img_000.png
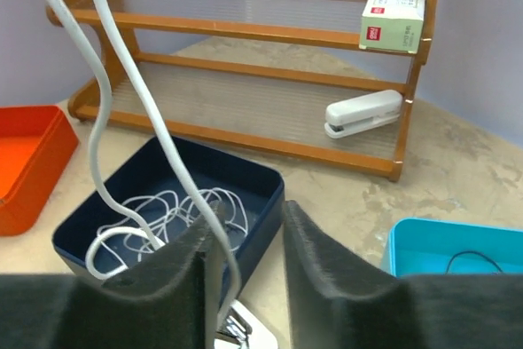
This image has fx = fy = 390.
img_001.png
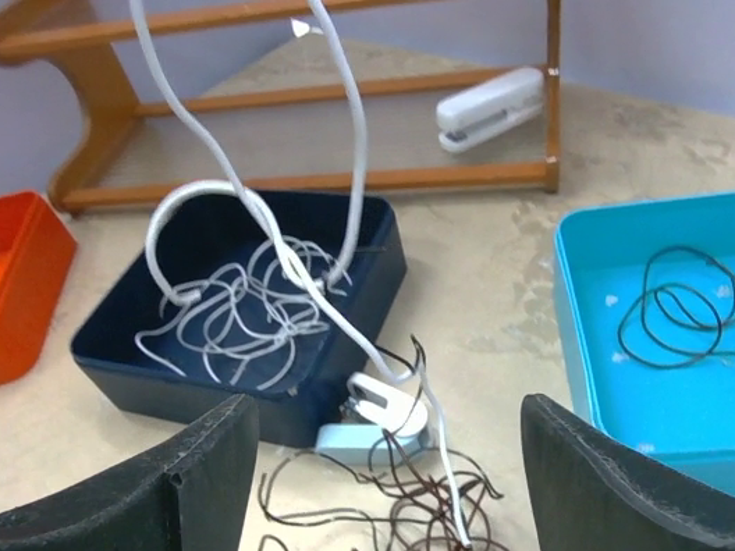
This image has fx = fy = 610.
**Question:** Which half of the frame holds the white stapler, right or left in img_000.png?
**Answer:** right

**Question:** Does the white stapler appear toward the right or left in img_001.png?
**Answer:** right

